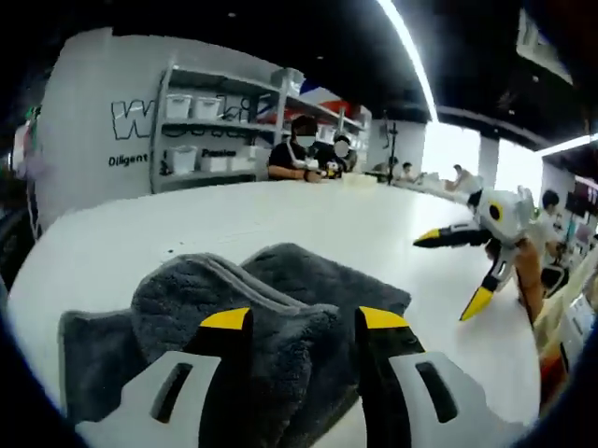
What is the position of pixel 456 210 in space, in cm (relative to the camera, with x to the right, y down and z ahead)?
(99.3, -8.7, 99.3)

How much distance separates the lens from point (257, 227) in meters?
0.448

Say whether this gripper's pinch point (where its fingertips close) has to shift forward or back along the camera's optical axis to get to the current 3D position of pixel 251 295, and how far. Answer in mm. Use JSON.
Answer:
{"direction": "forward", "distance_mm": 36}

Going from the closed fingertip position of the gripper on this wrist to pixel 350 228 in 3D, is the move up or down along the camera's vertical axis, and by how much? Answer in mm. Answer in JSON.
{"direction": "up", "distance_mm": 40}

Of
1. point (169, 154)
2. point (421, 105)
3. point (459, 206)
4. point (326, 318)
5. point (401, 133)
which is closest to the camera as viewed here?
point (326, 318)

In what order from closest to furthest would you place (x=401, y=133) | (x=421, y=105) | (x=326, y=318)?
1. (x=326, y=318)
2. (x=421, y=105)
3. (x=401, y=133)

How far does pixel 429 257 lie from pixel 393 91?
4.998 m

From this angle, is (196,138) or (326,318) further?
(196,138)

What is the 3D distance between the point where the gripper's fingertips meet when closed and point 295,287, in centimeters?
7.2

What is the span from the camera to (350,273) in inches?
8.60

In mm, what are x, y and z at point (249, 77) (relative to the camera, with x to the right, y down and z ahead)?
(-801, -2253, 2349)

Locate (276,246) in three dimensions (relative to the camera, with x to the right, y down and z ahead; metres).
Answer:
(-0.031, 0.027, 0.235)

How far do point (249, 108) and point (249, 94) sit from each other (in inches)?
9.46

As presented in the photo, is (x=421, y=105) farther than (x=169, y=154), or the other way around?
(x=421, y=105)

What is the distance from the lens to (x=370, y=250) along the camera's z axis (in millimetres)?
380

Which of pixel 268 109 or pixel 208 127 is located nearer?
pixel 208 127

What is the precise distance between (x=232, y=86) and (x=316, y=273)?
2.646 meters

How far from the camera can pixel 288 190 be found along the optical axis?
2.981 ft

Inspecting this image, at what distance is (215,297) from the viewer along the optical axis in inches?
5.81

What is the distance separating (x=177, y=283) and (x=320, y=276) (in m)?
0.143

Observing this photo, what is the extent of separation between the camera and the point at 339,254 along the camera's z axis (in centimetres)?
35.5

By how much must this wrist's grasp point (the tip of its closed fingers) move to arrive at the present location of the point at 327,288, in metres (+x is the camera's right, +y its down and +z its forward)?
(0.028, 0.016, 0.071)

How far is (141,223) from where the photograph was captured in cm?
38.9

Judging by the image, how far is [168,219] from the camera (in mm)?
437

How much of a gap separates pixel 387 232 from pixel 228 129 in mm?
2697

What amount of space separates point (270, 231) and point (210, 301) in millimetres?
293

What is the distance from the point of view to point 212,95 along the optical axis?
2047 millimetres
